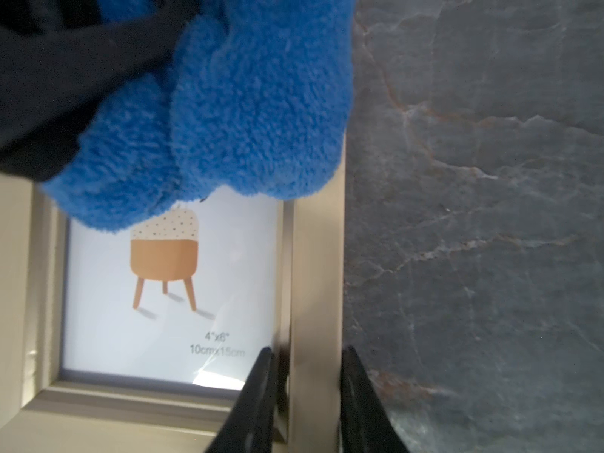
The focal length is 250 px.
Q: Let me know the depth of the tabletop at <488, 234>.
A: around 9.7 centimetres
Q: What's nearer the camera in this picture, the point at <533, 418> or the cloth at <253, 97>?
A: the cloth at <253, 97>
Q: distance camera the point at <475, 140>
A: around 9.9 centimetres
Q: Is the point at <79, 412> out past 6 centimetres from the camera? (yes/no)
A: yes
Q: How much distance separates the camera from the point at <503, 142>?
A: around 9.8 centimetres
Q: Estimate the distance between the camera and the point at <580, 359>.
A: around 9.2 centimetres
